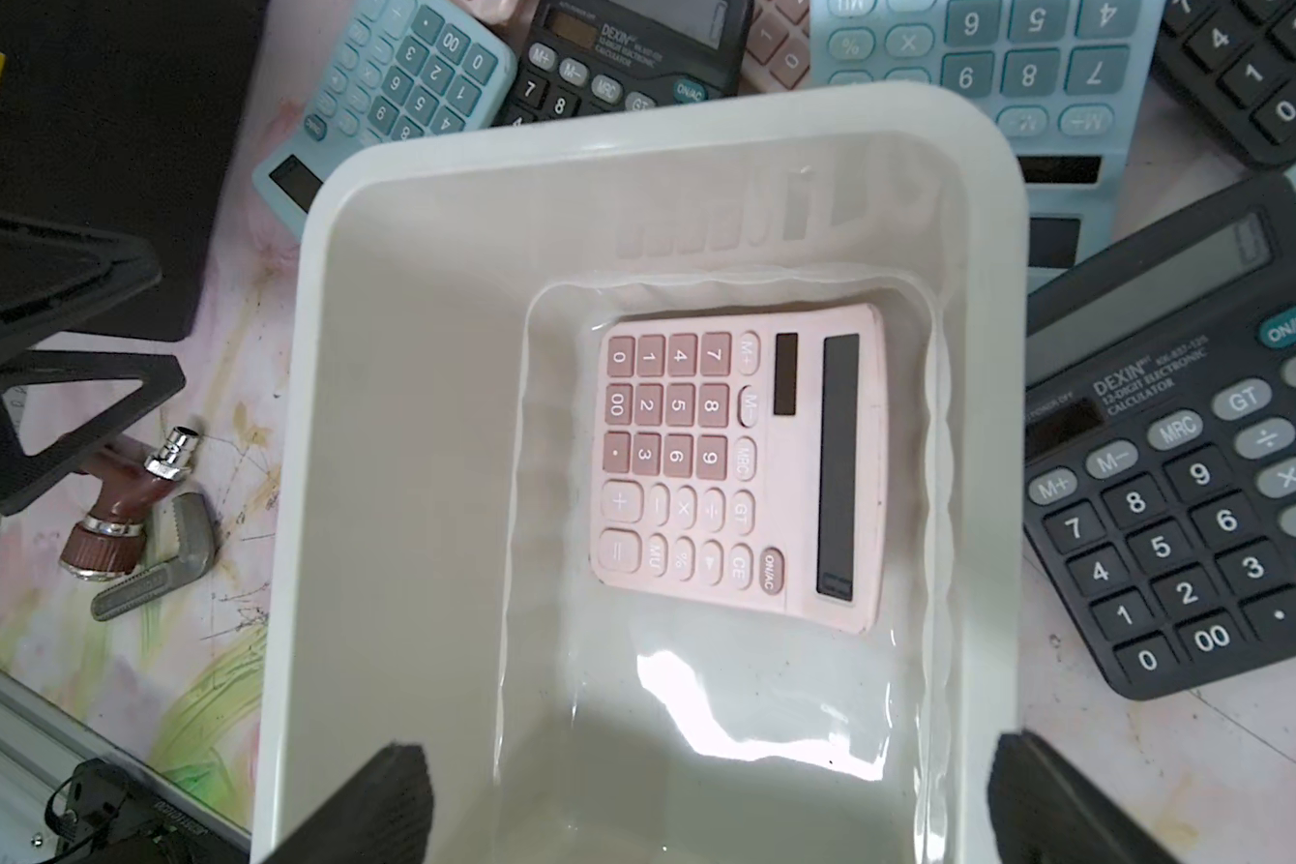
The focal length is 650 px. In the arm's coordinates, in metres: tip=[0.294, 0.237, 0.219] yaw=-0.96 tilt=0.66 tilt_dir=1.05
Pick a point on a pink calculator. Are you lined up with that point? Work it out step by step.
Pink calculator: pixel (738, 458)
Where the gripper would land if lowered straight down: (838, 600)
Offset right in the picture ≈ -0.043 m
Offset up in the picture ≈ 0.052 m
Picture right, in the arm's axes = (cos(yaw), sin(yaw)) = (cos(-0.96), sin(-0.96)) = (0.574, -0.819)
Picture up, in the arm's axes = (-sin(yaw), cos(yaw)) = (0.819, 0.574)
Move = offset right × picture right + offset up × picture up = -0.043 × (0.574, -0.819) + 0.052 × (0.819, 0.574) = (0.018, 0.065) m
Target = tip + move = (0.294, 0.237) + (0.018, 0.065) = (0.312, 0.302) m
Length of the move = √(0.018² + 0.065²) = 0.067 m
Lined up (within 0.02 m)? 0.067 ≥ 0.02, so no
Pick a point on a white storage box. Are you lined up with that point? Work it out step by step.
White storage box: pixel (646, 129)
Where the gripper would land if lowered straight down: (838, 600)
Offset right in the picture ≈ -0.036 m
Offset up in the picture ≈ 0.128 m
Picture right, in the arm's axes = (cos(yaw), sin(yaw)) = (cos(-0.96), sin(-0.96)) = (0.574, -0.819)
Picture up, in the arm's axes = (-sin(yaw), cos(yaw)) = (0.819, 0.574)
Move = offset right × picture right + offset up × picture up = -0.036 × (0.574, -0.819) + 0.128 × (0.819, 0.574) = (0.084, 0.103) m
Target = tip + move = (0.294, 0.237) + (0.084, 0.103) = (0.378, 0.340) m
Length of the move = √(0.084² + 0.103²) = 0.133 m
Lined up (within 0.02 m)? 0.133 ≥ 0.02, so no
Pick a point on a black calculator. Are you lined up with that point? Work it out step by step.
Black calculator: pixel (1241, 458)
Where the gripper would land if lowered straight down: (838, 600)
Offset right in the picture ≈ 0.137 m
Offset up in the picture ≈ 0.051 m
Picture right, in the arm's axes = (cos(yaw), sin(yaw)) = (cos(-0.96), sin(-0.96)) = (0.574, -0.819)
Picture up, in the arm's axes = (-sin(yaw), cos(yaw)) = (0.819, 0.574)
Move = offset right × picture right + offset up × picture up = 0.137 × (0.574, -0.819) + 0.051 × (0.819, 0.574) = (0.120, -0.083) m
Target = tip + move = (0.294, 0.237) + (0.120, -0.083) = (0.414, 0.154) m
Length of the move = √(0.120² + (-0.083)²) = 0.146 m
Lined up (within 0.02 m)? 0.146 ≥ 0.02, so no
